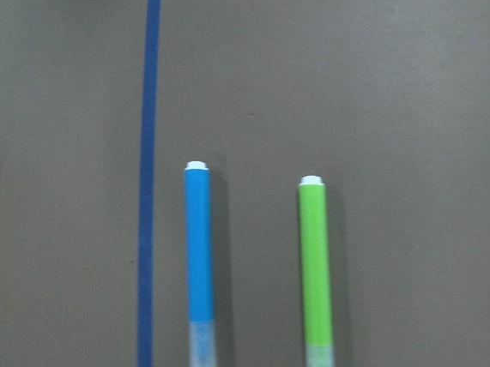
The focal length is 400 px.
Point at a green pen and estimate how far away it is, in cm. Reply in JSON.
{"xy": [315, 266], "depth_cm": 23.4}
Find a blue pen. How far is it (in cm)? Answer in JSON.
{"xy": [197, 174], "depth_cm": 25.2}
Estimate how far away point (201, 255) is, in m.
0.243
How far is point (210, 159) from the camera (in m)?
0.268
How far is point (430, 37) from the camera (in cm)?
26.5
